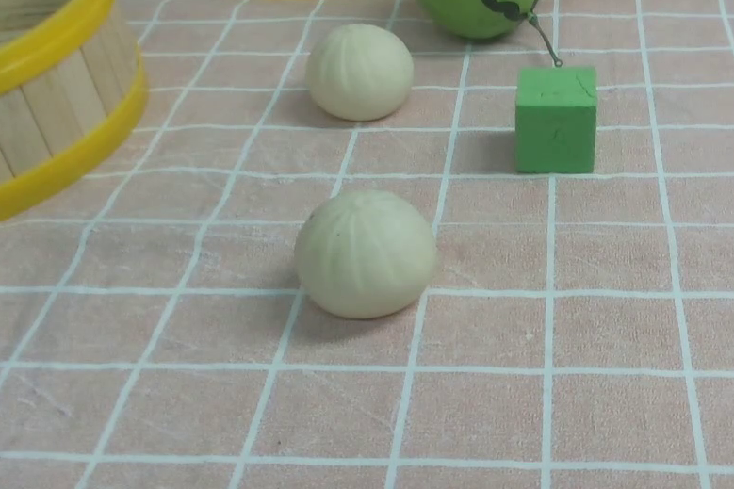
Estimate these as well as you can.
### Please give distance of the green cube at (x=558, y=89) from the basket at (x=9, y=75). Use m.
~0.236m

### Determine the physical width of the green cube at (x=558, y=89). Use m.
~0.036m

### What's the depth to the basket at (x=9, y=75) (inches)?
~14.4in

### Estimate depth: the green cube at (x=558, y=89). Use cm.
~38.6cm

